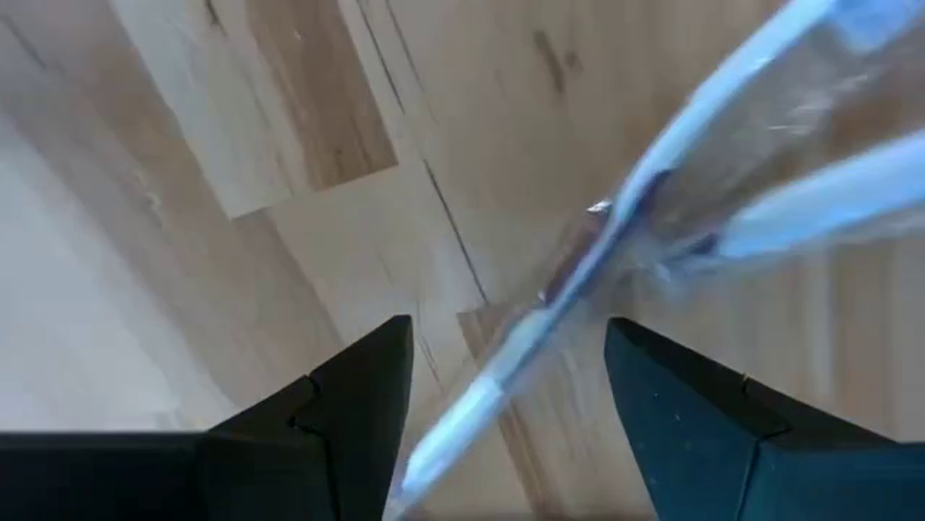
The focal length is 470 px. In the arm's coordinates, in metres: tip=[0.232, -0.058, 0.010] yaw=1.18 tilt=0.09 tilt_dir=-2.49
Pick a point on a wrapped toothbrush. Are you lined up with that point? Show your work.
Wrapped toothbrush: at (607, 275)
Going straight down, the gripper lands at: (508, 315)
Gap right in the picture ≈ 0.026 m
Gap up in the picture ≈ 0.012 m
Picture right, in the arm's axes = (cos(yaw), sin(yaw)) = (cos(1.18), sin(1.18)) = (0.381, 0.925)
Picture up, in the arm's axes = (-sin(yaw), cos(yaw)) = (-0.925, 0.381)
Move = gap right × picture right + gap up × picture up = 0.026 × (0.381, 0.925) + 0.012 × (-0.925, 0.381) = (-0.001, 0.029) m
New position = tip + move = (0.232, -0.058) + (-0.001, 0.029) = (0.231, -0.029) m
Length of the move = √((-0.001)² + 0.029²) = 0.029 m
Lined up (within 0.02 m)? 0.029 ≥ 0.02, so no
